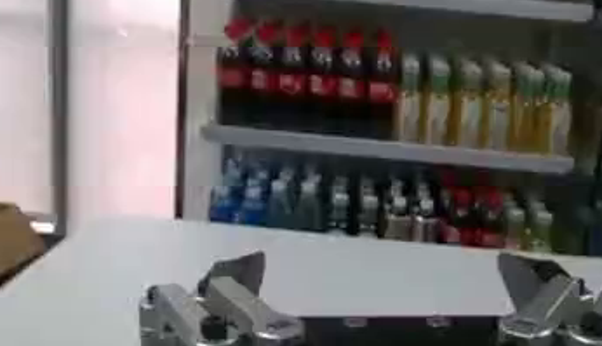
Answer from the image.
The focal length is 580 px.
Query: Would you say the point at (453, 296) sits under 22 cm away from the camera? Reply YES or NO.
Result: NO
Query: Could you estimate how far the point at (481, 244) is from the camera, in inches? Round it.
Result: about 55 in
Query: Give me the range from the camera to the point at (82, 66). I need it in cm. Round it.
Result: about 205 cm
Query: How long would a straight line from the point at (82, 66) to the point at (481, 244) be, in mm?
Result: about 1477 mm
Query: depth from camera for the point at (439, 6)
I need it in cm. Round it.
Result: about 126 cm
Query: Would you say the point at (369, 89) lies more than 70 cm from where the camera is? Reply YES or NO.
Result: YES
